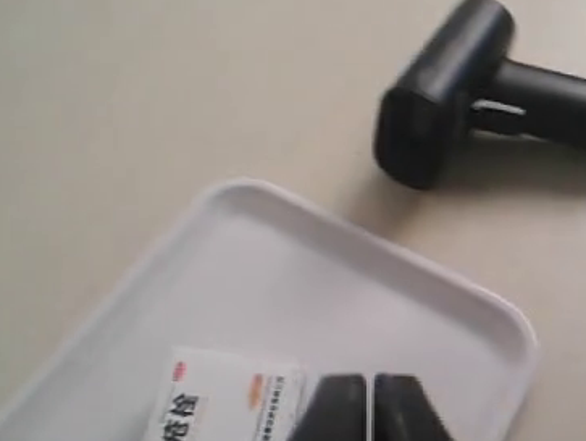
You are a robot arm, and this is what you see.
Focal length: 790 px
Question: How far from the camera would you say pixel (467,207) is?
Answer: 41.8 cm or so.

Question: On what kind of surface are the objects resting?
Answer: The objects are resting on a plain, smooth beige surface.

Question: Need depth of pixel (426,205) from the camera.
Answer: 42.2 cm or so.

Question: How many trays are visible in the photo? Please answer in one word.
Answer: One

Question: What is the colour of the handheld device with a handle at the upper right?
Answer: The handheld device is black.

